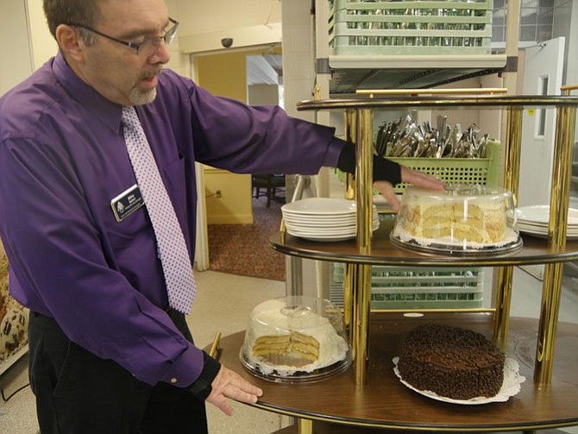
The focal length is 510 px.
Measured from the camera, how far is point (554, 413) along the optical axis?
3.97ft

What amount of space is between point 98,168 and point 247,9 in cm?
398

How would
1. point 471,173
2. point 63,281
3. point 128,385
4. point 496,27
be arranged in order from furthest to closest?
1. point 496,27
2. point 471,173
3. point 128,385
4. point 63,281

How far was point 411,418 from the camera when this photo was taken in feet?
3.98

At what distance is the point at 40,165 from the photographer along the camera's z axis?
1093mm

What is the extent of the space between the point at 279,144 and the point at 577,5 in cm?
379

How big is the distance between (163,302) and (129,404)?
0.30m

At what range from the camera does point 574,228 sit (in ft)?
4.16

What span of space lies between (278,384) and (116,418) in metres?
0.45

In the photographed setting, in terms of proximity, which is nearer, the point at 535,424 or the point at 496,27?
the point at 535,424

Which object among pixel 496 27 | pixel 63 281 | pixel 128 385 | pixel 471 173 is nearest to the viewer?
pixel 63 281

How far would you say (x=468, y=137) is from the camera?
1759mm

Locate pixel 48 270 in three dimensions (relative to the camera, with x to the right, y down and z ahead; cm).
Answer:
(-52, 12, 110)

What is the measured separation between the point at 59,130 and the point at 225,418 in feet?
6.66

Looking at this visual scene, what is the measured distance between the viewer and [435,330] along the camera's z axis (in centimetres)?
145

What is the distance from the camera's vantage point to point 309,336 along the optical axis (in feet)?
4.59

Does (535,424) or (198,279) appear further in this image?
(198,279)

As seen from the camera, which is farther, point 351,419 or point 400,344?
point 400,344

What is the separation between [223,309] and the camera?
426cm

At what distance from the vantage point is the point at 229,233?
7.12m

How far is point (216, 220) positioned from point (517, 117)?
646cm

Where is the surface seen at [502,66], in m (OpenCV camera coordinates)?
(0.68, -0.48, 1.63)

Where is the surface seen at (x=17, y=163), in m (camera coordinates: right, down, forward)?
(-0.57, -0.11, 1.08)
